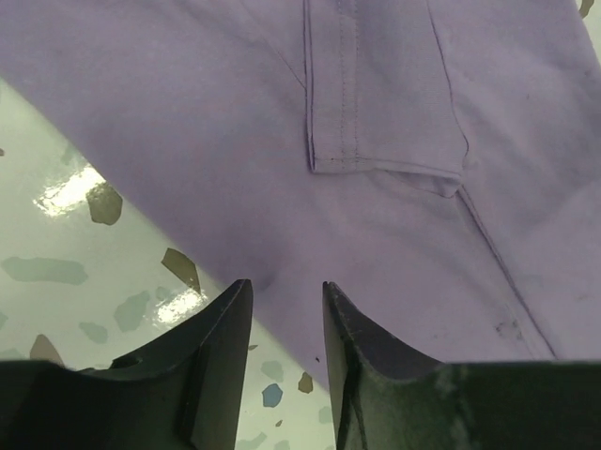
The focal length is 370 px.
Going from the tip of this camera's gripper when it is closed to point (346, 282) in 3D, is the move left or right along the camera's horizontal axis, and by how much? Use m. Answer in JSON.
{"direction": "right", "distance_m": 0.030}

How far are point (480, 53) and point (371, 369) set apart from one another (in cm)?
18.3

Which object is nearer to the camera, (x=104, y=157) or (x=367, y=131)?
(x=104, y=157)

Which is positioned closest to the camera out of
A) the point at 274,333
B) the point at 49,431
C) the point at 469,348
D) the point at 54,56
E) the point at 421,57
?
the point at 49,431

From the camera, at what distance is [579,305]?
0.257 meters

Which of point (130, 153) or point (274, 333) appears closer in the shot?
point (130, 153)

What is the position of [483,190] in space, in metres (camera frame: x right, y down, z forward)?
(0.101, -0.021, 0.209)

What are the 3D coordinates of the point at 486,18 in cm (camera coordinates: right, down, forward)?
(9.0, -10.5, 18.0)

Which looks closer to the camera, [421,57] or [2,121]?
[2,121]

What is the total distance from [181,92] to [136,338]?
0.117 metres

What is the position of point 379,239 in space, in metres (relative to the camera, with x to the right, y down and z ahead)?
(0.040, 0.006, 0.198)

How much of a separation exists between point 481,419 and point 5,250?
0.185m

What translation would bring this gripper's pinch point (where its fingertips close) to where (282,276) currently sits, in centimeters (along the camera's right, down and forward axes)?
(-0.4, 0.0, 4.0)

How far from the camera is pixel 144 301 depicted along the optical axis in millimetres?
172

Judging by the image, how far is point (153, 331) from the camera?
0.177m

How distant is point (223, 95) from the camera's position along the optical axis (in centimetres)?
15.7

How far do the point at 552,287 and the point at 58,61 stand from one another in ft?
0.987

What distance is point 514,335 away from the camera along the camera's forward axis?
0.811 feet

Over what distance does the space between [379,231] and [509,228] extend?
0.088 metres

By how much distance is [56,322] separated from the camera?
0.164 metres

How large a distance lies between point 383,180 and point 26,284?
0.171 meters

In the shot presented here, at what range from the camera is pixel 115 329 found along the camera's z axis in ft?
0.565

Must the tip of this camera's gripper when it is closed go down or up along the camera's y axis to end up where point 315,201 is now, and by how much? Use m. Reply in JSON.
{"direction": "up", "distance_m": 0.038}

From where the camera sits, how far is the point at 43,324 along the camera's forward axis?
16.2 centimetres

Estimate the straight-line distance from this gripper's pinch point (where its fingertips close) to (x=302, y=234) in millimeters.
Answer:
43

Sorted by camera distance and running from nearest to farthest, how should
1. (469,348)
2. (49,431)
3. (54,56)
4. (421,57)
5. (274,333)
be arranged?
(49,431)
(54,56)
(421,57)
(274,333)
(469,348)

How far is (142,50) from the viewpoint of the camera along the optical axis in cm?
14.3
